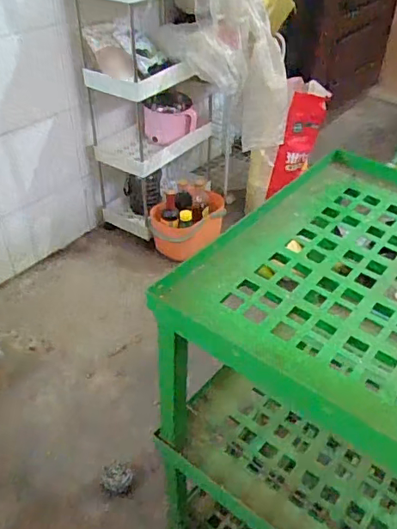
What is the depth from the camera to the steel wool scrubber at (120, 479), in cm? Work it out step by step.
Edges: (100, 479), (135, 479)
Real size parallel to the image plane: about 8.0 cm
Size in pixels = 135 - 100 = 35 px
Focal length: about 490 px
Distance = focal length * real size / size in pixels = 490 * 8.0 / 35 = 112.0 cm
